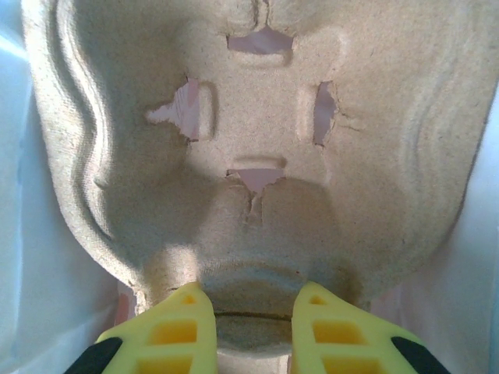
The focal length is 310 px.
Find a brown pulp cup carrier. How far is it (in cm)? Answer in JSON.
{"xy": [257, 140], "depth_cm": 10.0}
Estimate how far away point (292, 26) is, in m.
0.081
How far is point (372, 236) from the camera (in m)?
0.088
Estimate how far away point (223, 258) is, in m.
0.088
